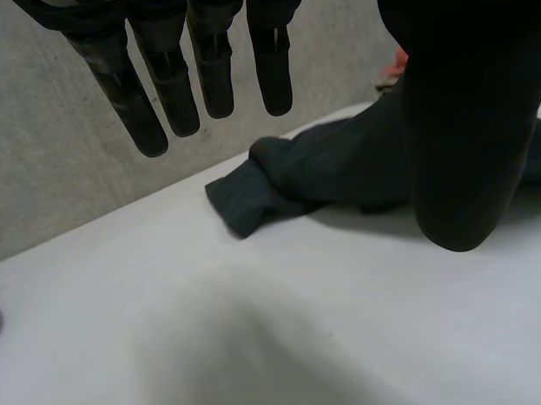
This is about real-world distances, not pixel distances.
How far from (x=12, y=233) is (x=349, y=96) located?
83.2 centimetres

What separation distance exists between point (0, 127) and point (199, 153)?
1.105ft

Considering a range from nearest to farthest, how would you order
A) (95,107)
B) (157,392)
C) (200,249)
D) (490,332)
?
(490,332), (157,392), (200,249), (95,107)

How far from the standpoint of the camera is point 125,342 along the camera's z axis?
25.9 cm

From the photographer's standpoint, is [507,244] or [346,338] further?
[507,244]

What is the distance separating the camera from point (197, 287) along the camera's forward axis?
0.300m

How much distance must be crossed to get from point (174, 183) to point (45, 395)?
0.516 meters

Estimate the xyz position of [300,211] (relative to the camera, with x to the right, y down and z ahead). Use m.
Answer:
(0.034, 0.010, 0.383)

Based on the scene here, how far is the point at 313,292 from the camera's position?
0.813ft

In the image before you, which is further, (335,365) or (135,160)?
(135,160)

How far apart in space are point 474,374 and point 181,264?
0.888ft

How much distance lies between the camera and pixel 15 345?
300 mm

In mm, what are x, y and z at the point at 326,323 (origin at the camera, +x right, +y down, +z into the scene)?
(36, 77, 215)

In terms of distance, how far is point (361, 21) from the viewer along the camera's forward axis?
3.049 ft

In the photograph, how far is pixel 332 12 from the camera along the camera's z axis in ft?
2.852

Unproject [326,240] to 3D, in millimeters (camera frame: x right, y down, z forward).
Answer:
(51, 35, 310)

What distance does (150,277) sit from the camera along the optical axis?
0.342 meters

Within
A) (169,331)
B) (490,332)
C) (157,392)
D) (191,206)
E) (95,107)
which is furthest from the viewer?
(95,107)

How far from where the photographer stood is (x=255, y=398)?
181 mm

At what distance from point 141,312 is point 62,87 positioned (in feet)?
1.572

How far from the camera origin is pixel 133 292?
32.5cm

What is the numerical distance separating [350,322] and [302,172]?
18.8cm

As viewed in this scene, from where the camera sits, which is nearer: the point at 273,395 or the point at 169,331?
the point at 273,395
